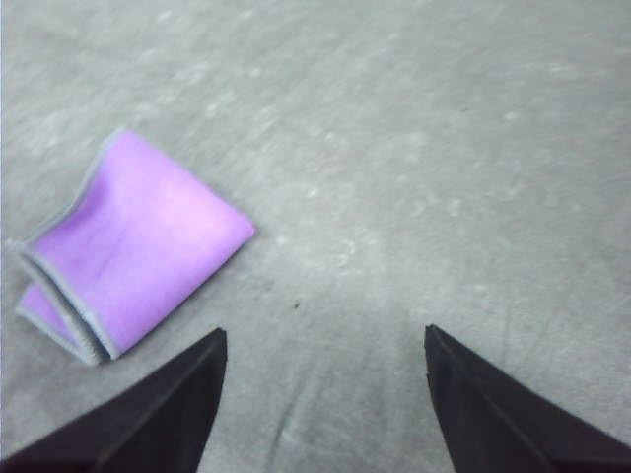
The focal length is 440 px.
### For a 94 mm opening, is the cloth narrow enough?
No.

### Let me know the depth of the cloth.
Relative to the camera, the cloth sits at a depth of 315 mm.

